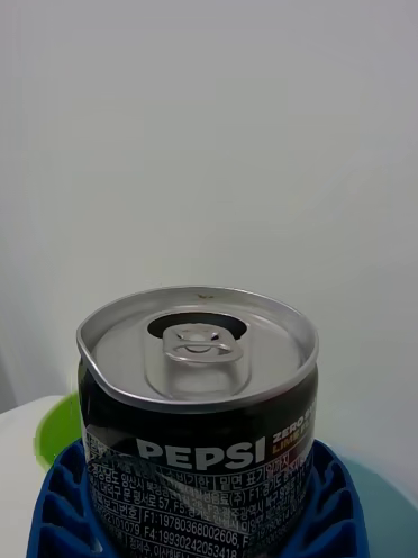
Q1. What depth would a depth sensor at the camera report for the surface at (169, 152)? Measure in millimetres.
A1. ~410 mm

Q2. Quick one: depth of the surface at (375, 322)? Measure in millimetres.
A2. ~284 mm

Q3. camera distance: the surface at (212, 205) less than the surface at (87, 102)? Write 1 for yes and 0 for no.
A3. 1

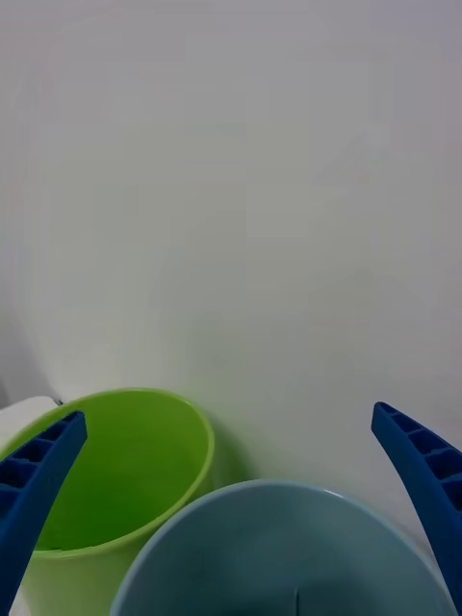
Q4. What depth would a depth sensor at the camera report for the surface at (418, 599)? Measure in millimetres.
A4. ~196 mm

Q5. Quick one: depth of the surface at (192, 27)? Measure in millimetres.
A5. ~226 mm

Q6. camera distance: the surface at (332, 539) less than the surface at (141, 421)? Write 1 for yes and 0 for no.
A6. 1

